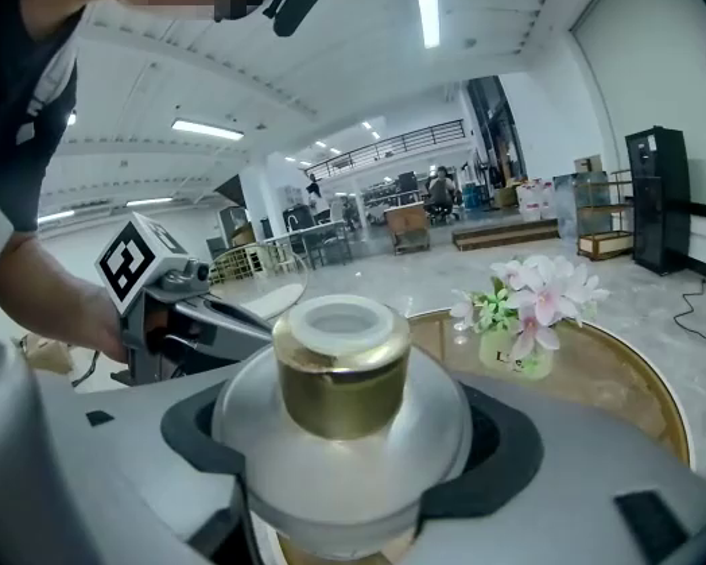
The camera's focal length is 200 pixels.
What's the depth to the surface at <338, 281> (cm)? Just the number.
288.6
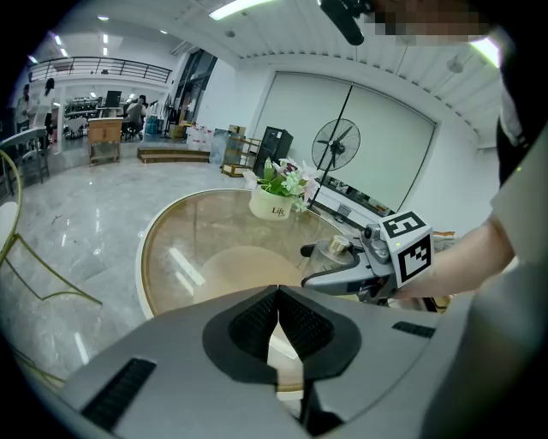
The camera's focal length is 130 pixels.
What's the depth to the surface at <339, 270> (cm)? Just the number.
16.9
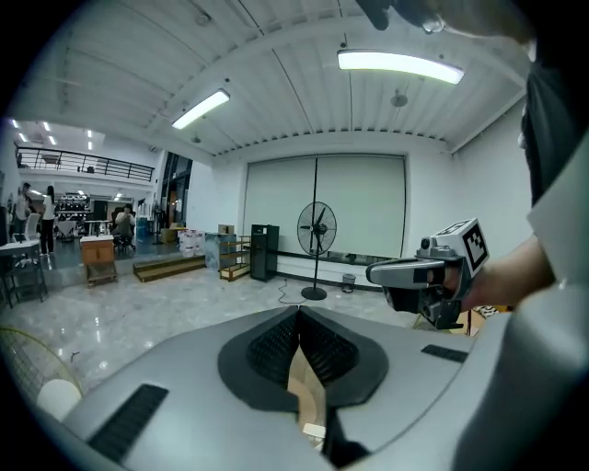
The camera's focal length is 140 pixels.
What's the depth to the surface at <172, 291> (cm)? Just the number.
164.0
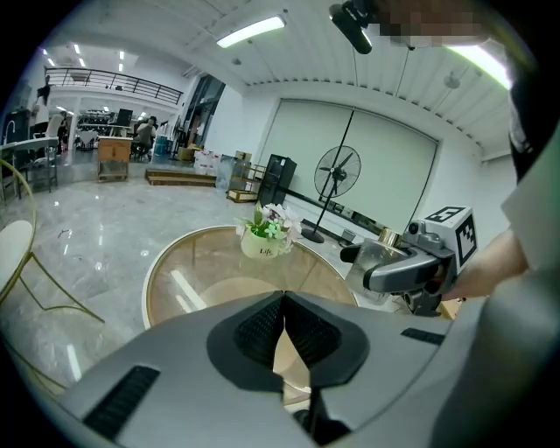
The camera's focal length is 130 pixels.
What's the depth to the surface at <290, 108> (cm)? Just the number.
253.2
